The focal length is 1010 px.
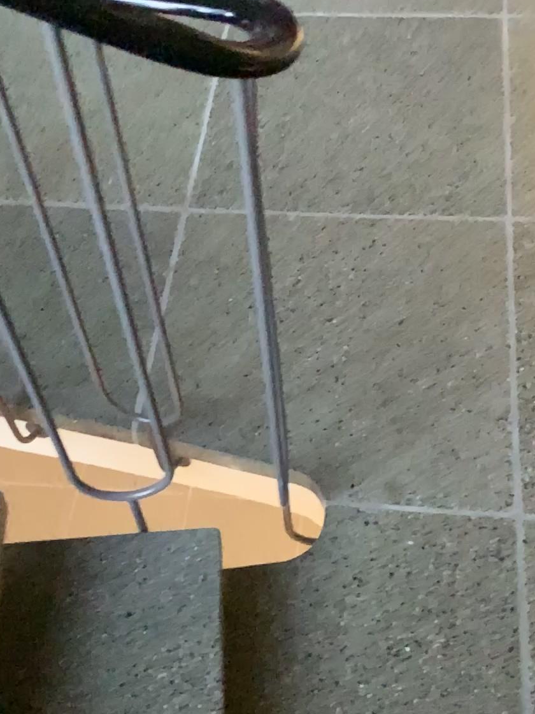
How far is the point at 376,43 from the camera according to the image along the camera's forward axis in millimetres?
2466

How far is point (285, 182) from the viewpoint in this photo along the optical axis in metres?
2.19

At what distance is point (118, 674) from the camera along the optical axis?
1396mm

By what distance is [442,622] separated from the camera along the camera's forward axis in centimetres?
155

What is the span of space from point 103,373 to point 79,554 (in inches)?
14.2

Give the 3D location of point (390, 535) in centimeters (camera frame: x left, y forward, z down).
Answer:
(-20, 165, 29)

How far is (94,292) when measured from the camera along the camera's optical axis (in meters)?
1.75

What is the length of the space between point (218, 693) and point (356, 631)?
26 cm

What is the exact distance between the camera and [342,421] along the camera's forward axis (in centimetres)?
179

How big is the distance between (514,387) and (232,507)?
59 centimetres

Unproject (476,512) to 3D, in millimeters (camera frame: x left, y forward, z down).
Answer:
(-345, 1667, 256)

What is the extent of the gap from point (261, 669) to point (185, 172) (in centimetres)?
112

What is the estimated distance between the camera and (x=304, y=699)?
1.49 meters

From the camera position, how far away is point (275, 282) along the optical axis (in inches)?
79.9

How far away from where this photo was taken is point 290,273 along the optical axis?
2.03 m

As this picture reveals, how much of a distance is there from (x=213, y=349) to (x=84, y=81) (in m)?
0.55

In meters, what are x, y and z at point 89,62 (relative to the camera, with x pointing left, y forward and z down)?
(0.32, 1.83, -0.53)
